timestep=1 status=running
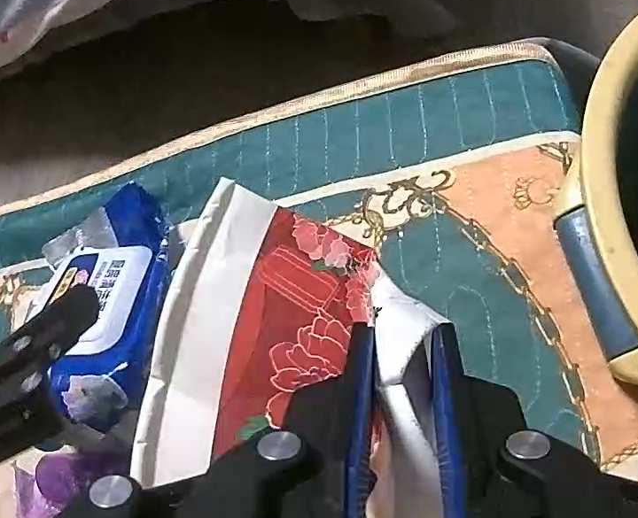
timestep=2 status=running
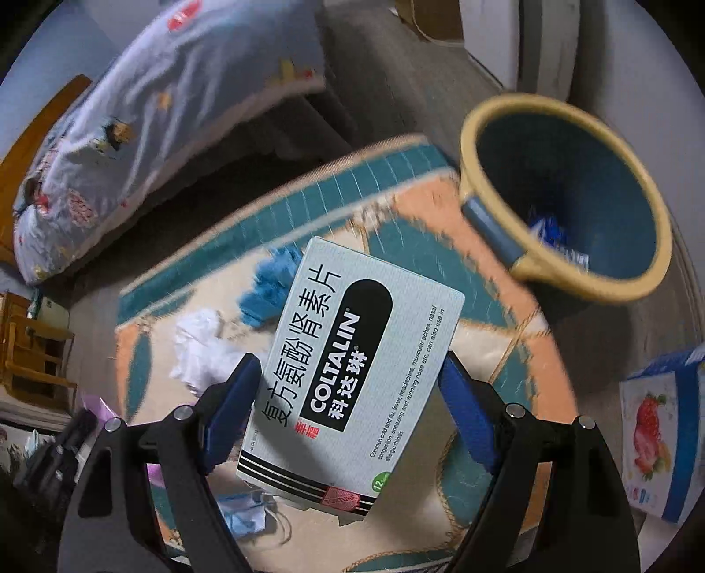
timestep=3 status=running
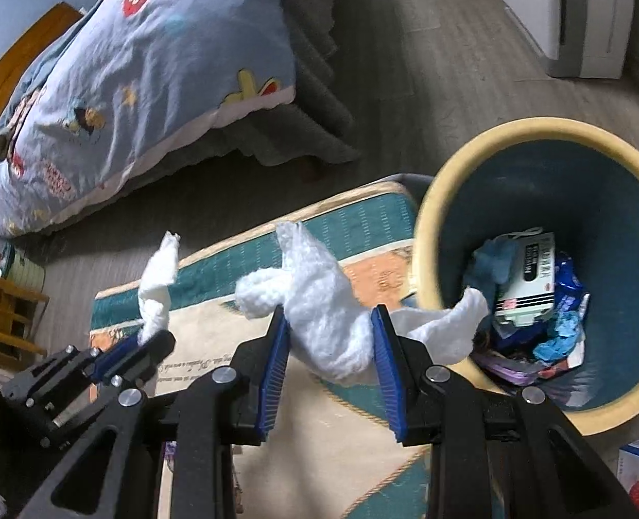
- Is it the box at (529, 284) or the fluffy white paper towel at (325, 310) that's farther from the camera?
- The box, I'd say.
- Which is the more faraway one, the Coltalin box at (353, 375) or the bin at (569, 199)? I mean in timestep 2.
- Farther: the bin
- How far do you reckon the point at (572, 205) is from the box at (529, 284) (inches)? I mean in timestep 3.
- Best guess: 4.2 inches.
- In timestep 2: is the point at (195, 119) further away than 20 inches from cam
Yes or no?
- no
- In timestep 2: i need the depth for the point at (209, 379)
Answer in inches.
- Estimated at 8.1 inches.
